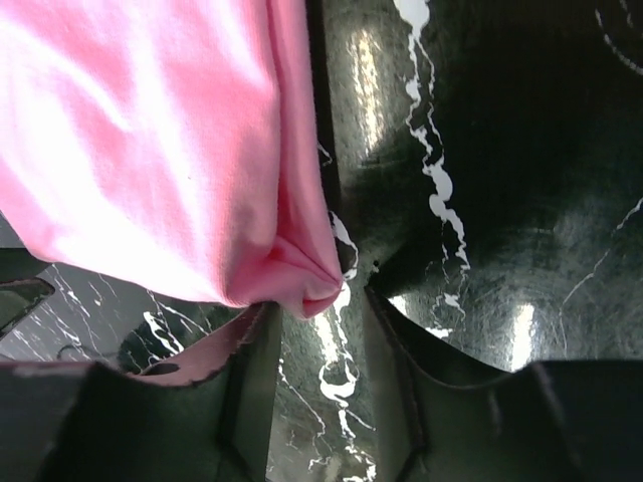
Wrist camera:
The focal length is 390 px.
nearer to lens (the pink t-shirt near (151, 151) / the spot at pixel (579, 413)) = spot at pixel (579, 413)
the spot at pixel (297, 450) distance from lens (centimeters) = 27.6
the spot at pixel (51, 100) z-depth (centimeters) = 14.0
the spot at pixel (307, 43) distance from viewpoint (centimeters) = 10.3
